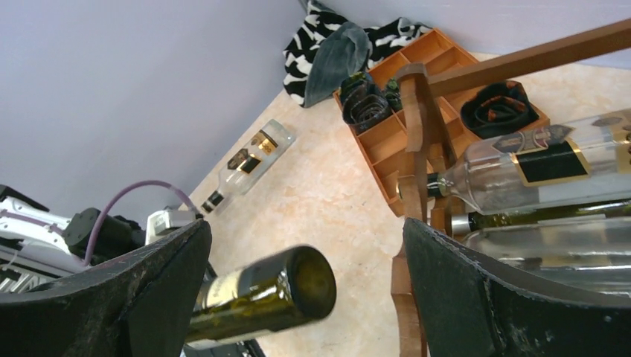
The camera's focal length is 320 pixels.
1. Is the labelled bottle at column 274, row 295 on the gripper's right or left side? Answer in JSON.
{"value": "left"}
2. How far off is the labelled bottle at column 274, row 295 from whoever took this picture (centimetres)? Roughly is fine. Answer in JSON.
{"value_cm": 28}
